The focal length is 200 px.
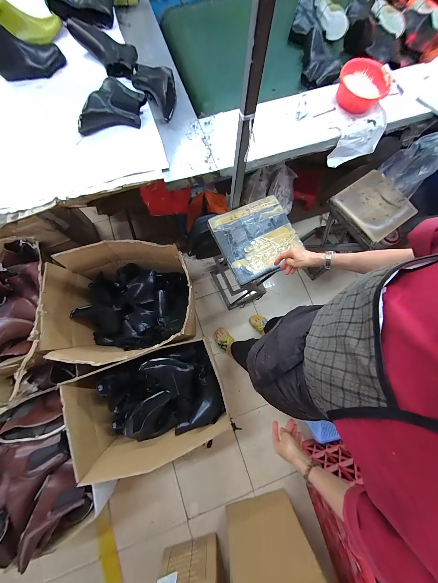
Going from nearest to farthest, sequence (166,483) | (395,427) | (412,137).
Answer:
(395,427)
(412,137)
(166,483)

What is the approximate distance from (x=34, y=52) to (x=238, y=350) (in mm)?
1517

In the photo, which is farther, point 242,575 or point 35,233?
point 35,233

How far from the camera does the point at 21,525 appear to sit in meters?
0.716

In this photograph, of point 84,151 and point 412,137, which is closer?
point 84,151

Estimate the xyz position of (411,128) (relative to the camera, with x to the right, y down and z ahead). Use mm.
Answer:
(891, -753, 917)

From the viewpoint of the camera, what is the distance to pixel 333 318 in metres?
0.300

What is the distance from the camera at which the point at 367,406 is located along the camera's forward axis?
0.650ft

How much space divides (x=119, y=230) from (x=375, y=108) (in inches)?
62.74

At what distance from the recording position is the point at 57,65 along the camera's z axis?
2.604ft

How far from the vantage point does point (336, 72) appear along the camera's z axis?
0.855m

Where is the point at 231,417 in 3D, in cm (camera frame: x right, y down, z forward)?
(8.0, 79.4, 124.2)

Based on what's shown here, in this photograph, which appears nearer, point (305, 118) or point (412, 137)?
point (305, 118)

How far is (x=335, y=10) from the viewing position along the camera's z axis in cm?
92.7

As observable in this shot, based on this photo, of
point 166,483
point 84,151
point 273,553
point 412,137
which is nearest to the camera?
point 84,151

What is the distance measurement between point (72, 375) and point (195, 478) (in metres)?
0.936

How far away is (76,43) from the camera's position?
0.799 m

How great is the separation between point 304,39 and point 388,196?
2.672 ft

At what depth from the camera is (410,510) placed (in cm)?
15.7

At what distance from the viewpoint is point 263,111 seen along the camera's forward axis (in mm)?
783

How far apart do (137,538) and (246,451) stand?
78.8 centimetres

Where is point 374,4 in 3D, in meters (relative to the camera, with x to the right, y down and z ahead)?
(0.723, -1.338, 0.921)

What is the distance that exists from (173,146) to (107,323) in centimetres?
97.3
